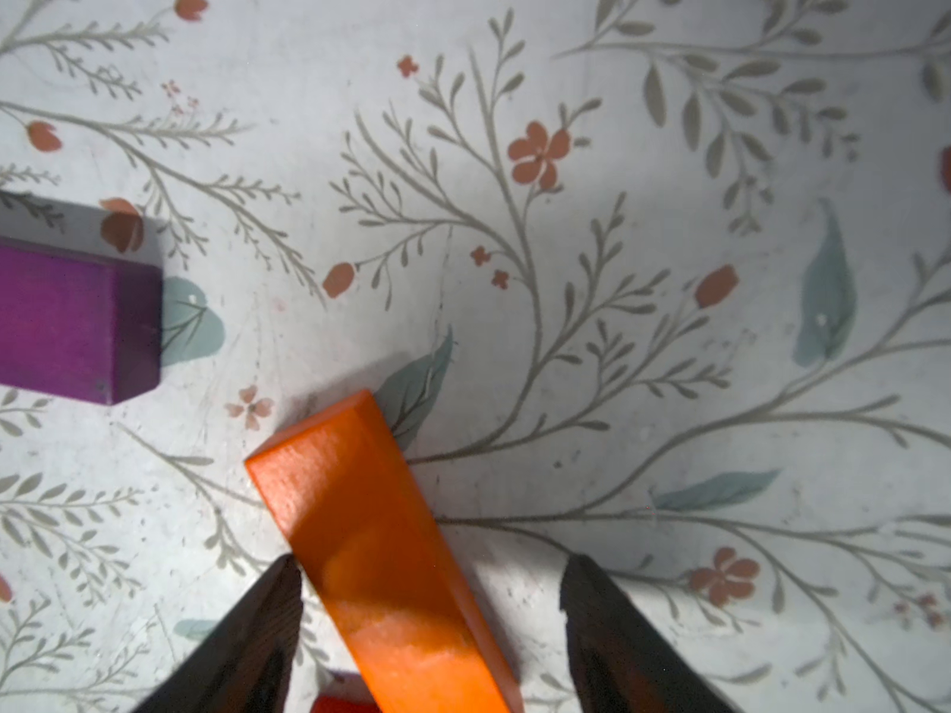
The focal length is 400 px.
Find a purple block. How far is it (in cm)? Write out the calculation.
Position in the image: (0, 310)
Edge pixels: (6, 384), (31, 244)
Size in pixels = sqrt((31 - 6)**2 + (384 - 244)**2) = 142 px
Physical size ~ 3.0 cm
Depth = focal length * physical size / size in pixels = 400 * 3.0 / 142 = 8.5 cm
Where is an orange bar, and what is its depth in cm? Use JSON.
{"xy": [330, 473], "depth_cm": 8.7}
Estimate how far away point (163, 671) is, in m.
0.12
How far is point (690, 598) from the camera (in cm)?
10.2
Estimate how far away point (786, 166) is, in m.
0.08
